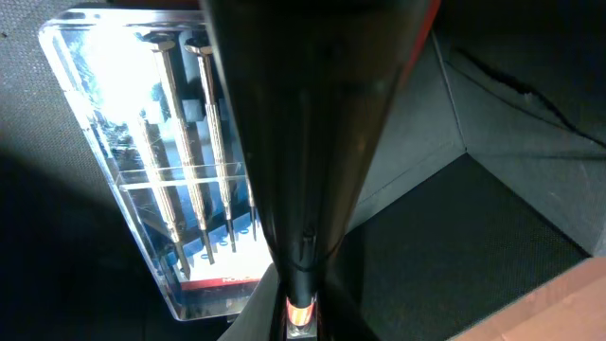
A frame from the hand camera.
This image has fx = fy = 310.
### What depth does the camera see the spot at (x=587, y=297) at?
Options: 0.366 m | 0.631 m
0.631 m

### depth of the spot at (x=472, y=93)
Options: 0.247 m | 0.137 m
0.137 m

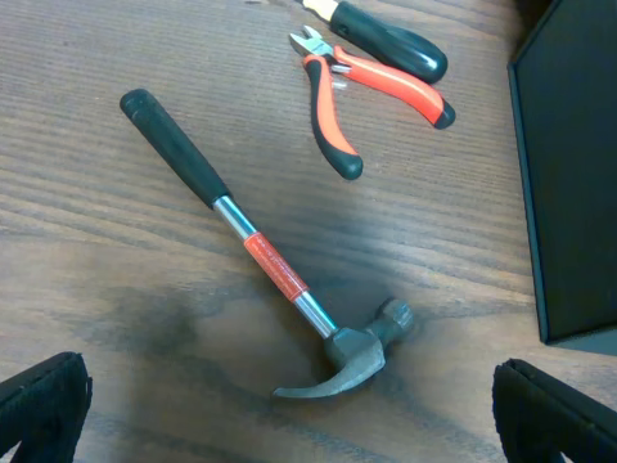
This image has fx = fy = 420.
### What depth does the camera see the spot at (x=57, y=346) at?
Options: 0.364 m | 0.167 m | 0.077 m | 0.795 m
0.167 m

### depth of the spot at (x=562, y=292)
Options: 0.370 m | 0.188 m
0.188 m

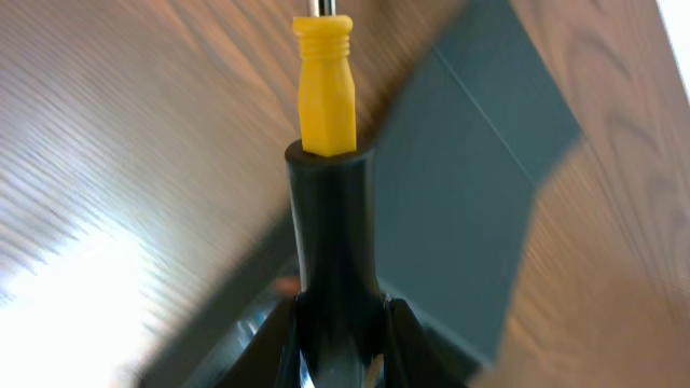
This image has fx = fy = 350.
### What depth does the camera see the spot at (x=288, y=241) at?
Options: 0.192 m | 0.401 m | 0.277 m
0.277 m

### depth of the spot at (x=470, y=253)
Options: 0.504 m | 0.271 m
0.271 m

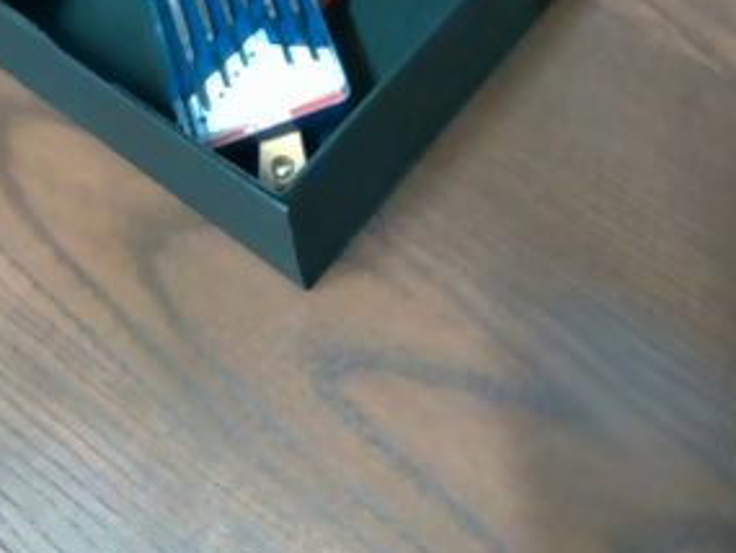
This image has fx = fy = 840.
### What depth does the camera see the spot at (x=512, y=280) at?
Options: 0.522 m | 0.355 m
0.355 m

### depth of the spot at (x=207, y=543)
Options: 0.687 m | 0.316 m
0.316 m

